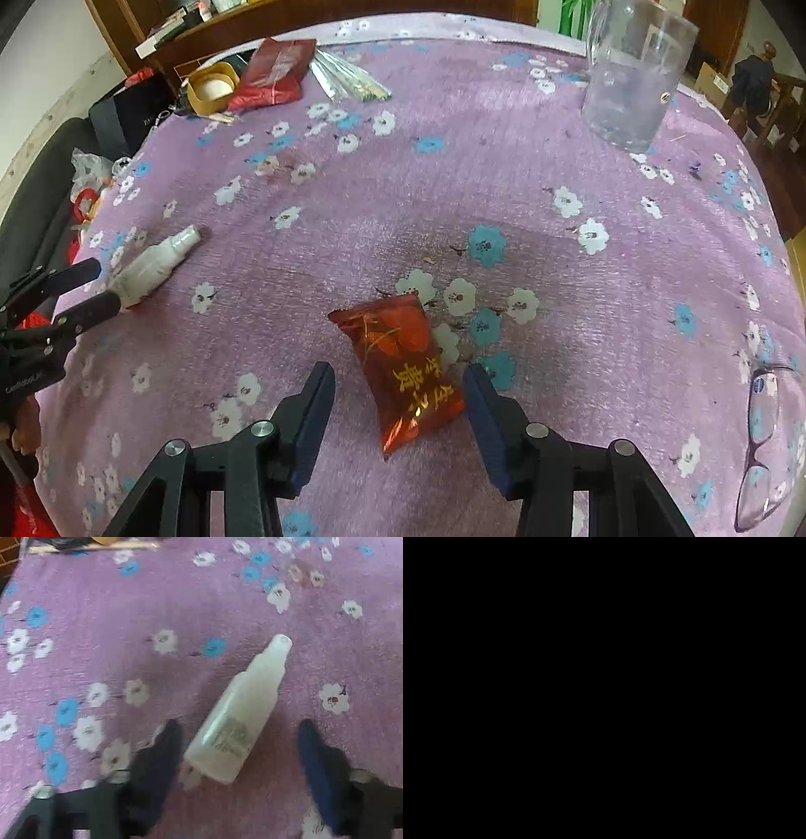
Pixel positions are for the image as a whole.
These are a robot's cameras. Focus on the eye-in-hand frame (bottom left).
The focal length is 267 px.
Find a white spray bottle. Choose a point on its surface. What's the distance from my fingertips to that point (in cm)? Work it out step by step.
Where the fingertips would meet: at (239, 725), depth: about 13.1 cm
White spray bottle: at (238, 713), depth: about 13.6 cm
Forward = object depth - fingertip depth = 13.6 - 13.1 = 0.5 cm
Right of the fingertips: about -0.1 cm
Down from the fingertips: about -0.5 cm
Total distance = sqrt(forward^2 + right^2 + down^2) = sqrt(0.5^2 + (-0.1)^2 + (-0.5)^2) = 0.7 cm
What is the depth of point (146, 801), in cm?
7.1
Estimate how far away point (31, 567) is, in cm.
23.9
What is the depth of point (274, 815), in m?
0.131
